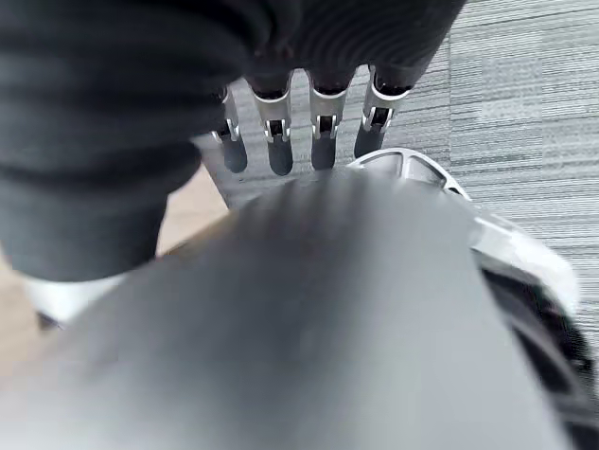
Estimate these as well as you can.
Prompt: Tell me the distance from the viewpoint to the surface at (182, 45). Report lengths in cm. Answer in JSON.
Response: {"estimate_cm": 4.0}

Prompt: Which of the surface at (125, 348) and the surface at (466, 128) is at the front, depth-wise? Answer in JSON.
Response: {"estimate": "surface at (125, 348)"}

Prompt: please estimate depth for the surface at (422, 406)
Report lengths in cm. Answer in JSON.
Response: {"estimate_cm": 6.9}

Prompt: Looking at this photo, what's the depth of the surface at (371, 418) in cm? Answer in JSON.
Response: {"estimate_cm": 6.4}

Prompt: Depth reading at the surface at (560, 163) in cm? Answer in JSON.
Response: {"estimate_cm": 52.3}

Prompt: Report the depth value at the surface at (579, 132). Report lengths in cm. Answer in JSON.
Response: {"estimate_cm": 51.2}

Prompt: need distance the surface at (466, 128) to the surface at (125, 348)
Report lengths in cm. Answer in JSON.
Response: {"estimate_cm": 63.7}

